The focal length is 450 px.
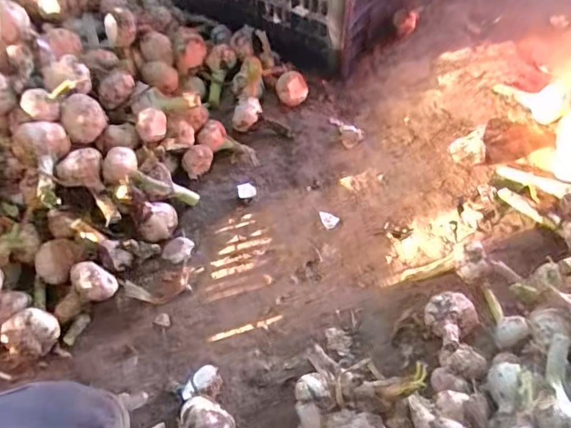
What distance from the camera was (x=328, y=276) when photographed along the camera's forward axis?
568 millimetres

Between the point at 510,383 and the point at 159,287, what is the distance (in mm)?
395

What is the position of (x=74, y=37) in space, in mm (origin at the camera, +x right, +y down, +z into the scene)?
(-294, -245, 621)

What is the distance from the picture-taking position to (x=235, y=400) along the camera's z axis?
18.78 inches

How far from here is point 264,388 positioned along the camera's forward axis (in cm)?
48.3

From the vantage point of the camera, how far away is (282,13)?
31.33 inches

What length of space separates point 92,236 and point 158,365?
177mm

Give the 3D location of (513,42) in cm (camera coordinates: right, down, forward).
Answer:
(44.2, -33.3, 86.8)

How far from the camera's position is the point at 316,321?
1.734 ft

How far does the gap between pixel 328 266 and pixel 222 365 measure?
180mm

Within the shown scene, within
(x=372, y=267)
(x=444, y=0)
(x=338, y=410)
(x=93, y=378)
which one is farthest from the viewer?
(x=444, y=0)

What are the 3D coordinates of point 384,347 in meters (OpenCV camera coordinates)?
(0.113, 0.153, 0.511)

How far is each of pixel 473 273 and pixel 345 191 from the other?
0.215m

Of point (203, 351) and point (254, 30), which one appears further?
point (254, 30)

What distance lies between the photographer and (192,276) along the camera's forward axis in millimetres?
559

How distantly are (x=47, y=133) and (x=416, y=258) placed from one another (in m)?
0.477

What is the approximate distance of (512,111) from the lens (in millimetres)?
729

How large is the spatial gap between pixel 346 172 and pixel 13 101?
1.472ft

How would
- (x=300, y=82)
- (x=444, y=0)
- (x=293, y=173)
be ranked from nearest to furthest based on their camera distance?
(x=293, y=173)
(x=300, y=82)
(x=444, y=0)

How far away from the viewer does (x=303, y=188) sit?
65.7 centimetres

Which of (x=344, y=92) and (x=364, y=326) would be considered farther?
(x=344, y=92)

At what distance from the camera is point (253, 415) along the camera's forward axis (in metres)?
0.469

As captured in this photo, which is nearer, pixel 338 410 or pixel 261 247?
pixel 338 410
